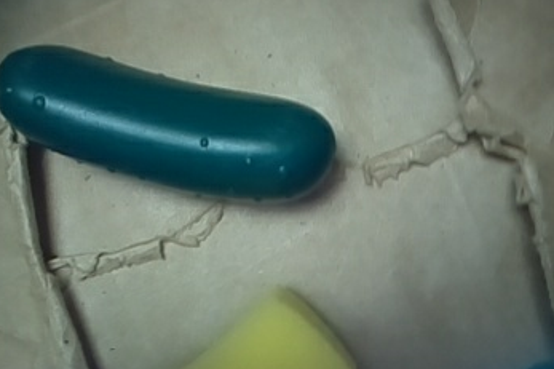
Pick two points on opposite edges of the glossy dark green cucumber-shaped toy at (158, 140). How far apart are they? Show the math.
Actual size ≈ 2.1 cm
Edge pixels: (149, 180), (173, 80)
Size in the image = √((173 - 149)² + (180 - 80)²) = 103 px
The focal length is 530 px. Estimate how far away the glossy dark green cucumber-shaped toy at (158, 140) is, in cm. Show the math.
Depth = focal length × actual size / size in the image = 530 × 2.1 / 103 = 10.8 cm
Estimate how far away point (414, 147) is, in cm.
12.0
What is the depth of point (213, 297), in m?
0.123
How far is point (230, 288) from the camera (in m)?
0.122
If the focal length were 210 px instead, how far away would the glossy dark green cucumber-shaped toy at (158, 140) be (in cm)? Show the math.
Depth = focal length × actual size / size in the image = 210 × 2.1 / 103 = 4.3 cm
